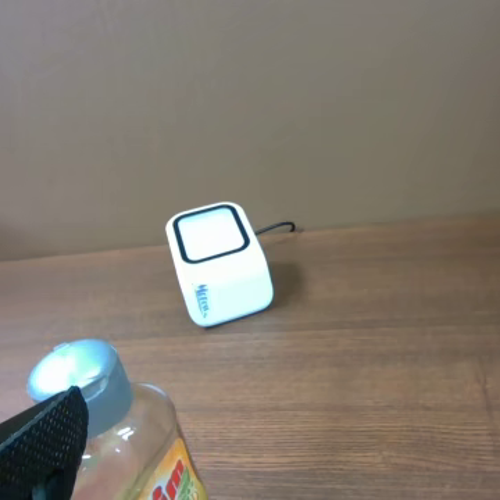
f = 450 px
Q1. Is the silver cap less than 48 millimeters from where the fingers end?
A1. No.

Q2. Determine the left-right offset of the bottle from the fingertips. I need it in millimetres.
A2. 63 left

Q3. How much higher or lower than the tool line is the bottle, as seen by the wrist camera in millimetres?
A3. 74 down

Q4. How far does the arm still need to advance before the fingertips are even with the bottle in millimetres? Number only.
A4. 48

